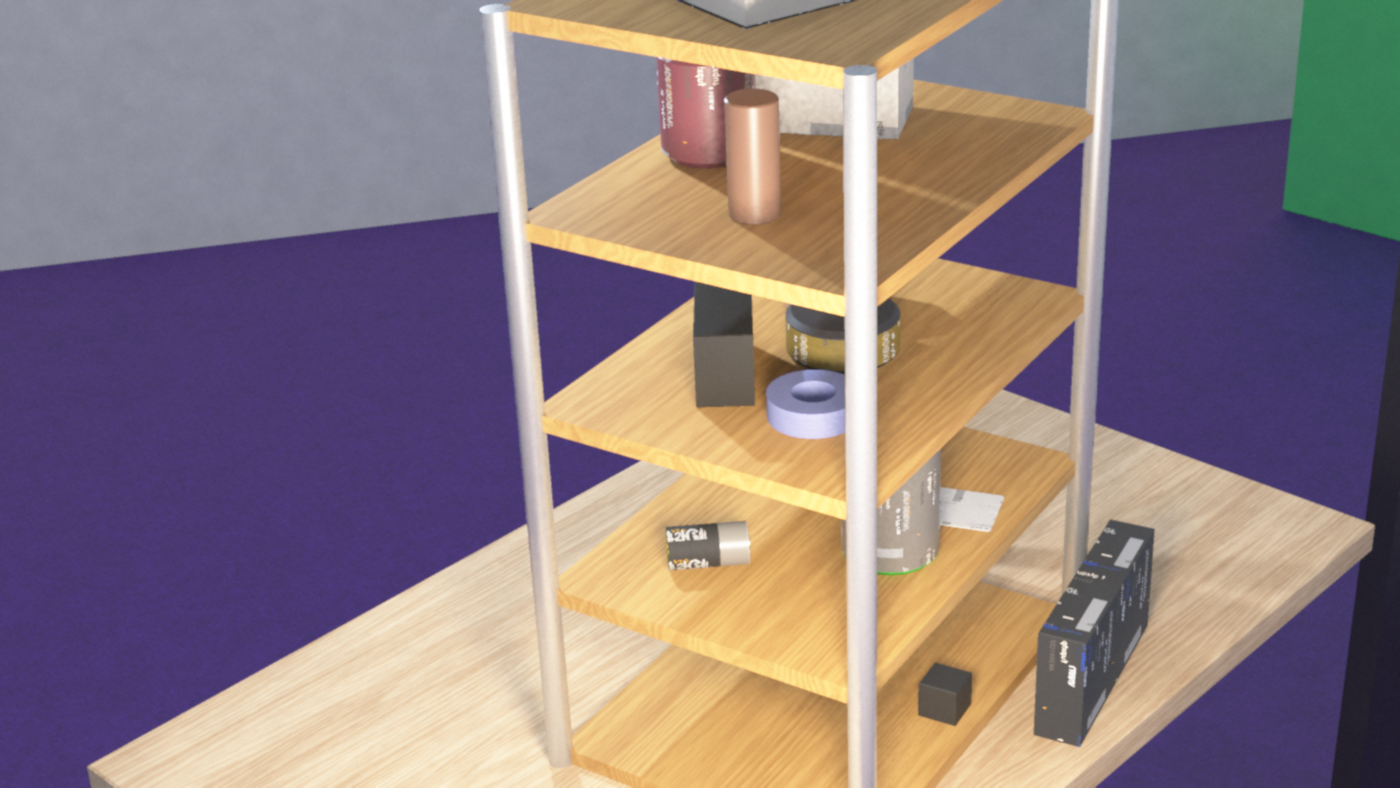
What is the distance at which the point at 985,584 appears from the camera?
5.950ft

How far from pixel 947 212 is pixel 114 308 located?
3.451m

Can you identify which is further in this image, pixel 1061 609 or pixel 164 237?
pixel 164 237

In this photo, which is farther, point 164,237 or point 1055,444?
point 164,237

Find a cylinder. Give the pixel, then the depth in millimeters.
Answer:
[753,156], 1379 millimeters

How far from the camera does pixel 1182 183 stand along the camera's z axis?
16.155 ft

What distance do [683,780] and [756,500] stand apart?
229 millimetres

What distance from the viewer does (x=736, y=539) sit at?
61.52 inches

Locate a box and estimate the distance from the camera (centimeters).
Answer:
(723, 347), 146.9 centimeters

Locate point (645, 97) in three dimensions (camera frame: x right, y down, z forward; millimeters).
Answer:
(-127, -692, 4881)

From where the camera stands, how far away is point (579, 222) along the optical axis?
4.653 feet

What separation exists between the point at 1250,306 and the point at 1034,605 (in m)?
2.718

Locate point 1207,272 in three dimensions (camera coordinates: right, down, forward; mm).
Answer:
(1089, -261, 4489)

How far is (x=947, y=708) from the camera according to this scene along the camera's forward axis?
1.634 m

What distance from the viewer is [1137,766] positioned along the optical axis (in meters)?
3.030

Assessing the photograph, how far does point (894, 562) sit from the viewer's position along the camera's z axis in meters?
1.551

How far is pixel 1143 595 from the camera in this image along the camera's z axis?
173.3 cm

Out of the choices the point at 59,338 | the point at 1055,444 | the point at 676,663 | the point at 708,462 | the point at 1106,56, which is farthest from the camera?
the point at 59,338

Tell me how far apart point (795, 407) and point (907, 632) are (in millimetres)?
187
